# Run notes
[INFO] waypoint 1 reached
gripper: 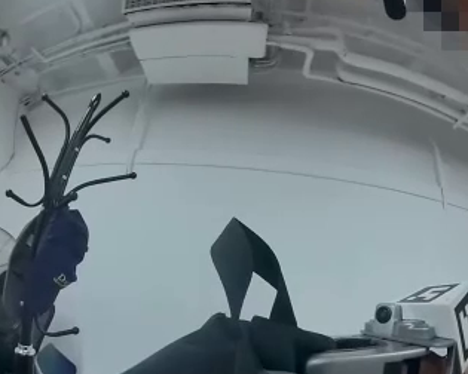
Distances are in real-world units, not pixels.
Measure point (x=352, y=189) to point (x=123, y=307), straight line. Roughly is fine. 1.8 m
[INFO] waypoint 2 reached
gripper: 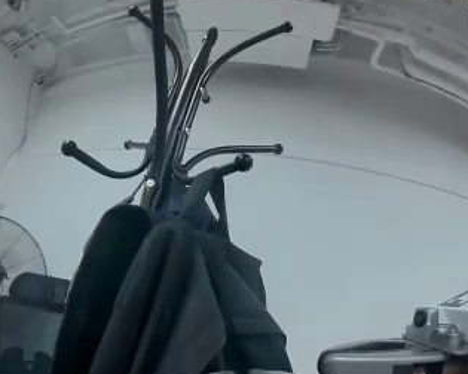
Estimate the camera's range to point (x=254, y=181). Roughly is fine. 1.4 m
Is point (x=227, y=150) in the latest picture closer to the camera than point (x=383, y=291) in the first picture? yes
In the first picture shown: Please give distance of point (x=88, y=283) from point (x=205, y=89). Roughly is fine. 1.9 m
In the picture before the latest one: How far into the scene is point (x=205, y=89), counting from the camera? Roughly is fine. 2.1 m
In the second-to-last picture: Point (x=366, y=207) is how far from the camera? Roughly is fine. 1.5 m
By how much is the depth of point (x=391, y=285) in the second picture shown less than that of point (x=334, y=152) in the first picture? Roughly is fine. 0.6 m
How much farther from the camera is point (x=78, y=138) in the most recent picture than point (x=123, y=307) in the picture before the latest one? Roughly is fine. 0.5 m
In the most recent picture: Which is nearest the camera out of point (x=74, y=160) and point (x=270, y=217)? point (x=270, y=217)
